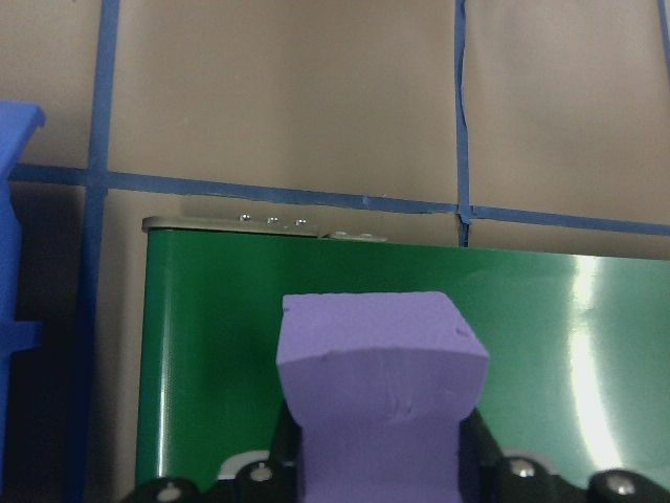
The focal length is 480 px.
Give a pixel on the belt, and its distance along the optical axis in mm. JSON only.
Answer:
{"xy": [210, 345], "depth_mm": 223}

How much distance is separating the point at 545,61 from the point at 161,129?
306mm

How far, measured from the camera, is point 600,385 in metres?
0.291

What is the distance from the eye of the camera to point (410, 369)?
5.37 inches

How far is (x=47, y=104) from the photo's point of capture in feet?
0.893

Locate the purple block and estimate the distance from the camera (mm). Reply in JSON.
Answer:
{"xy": [382, 387], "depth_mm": 137}

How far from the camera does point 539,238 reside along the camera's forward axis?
370 mm

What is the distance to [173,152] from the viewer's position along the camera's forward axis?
291 millimetres

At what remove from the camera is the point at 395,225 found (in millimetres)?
332

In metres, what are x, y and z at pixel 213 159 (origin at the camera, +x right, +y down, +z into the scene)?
(-0.078, -0.057, 0.298)

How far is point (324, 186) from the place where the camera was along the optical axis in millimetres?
319

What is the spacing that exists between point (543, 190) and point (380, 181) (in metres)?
0.138

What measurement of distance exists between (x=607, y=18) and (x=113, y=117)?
0.415m

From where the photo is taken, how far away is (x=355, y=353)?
135 millimetres

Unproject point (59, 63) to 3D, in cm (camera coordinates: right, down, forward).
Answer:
(-16.0, -10.8, 27.7)

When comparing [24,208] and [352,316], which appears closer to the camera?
[352,316]

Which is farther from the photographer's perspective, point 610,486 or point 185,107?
point 185,107

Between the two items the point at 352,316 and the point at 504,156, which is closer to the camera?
the point at 352,316

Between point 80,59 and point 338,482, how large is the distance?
27.3 cm
